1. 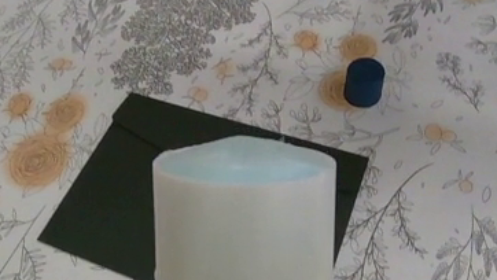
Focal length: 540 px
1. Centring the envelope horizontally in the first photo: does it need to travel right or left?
right
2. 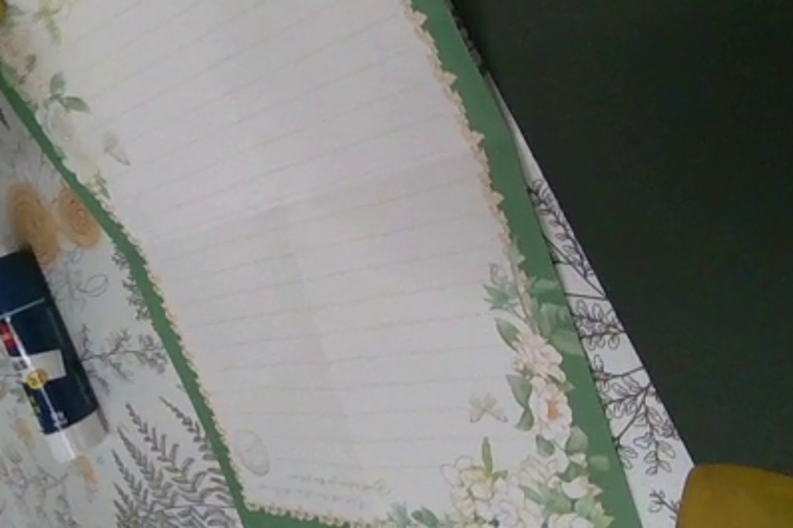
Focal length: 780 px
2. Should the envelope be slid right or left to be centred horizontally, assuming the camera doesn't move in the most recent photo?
left
